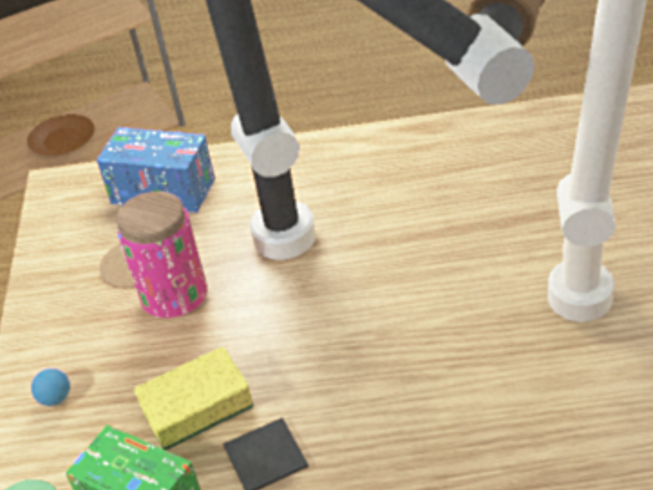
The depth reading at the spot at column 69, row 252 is 1.42 meters.
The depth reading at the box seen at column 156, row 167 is 1.41 meters.
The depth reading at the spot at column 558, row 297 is 1.22 meters.
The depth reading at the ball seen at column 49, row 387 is 1.21 meters.
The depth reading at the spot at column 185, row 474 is 1.06 meters.
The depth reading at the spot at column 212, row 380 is 1.18 meters.
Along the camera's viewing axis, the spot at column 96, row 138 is 2.69 meters out.
